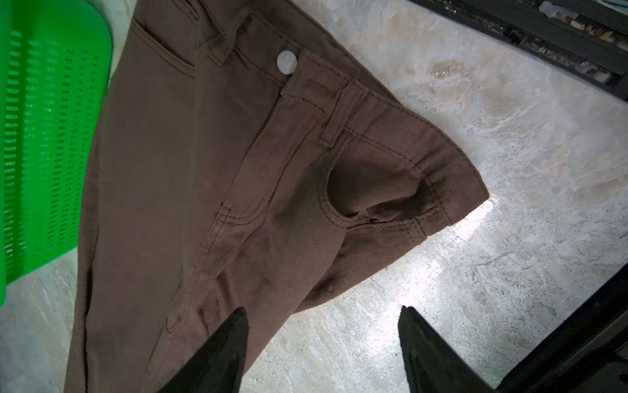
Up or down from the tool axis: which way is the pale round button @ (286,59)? The gripper should go up.
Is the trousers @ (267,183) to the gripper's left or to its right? I'm going with left.
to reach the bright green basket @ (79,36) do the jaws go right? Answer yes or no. No.
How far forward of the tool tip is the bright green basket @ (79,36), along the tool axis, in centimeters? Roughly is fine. About 19 centimeters.
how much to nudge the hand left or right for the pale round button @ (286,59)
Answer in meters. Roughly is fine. Best guess: 0.03 meters left.
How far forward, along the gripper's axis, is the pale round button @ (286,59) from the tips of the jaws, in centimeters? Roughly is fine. Roughly 15 centimeters ahead of the tips.
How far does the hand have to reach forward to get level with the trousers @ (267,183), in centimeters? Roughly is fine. 12 centimeters or so.
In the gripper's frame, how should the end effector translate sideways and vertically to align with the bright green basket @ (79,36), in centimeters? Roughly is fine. It's 23 centimeters left and 12 centimeters up.
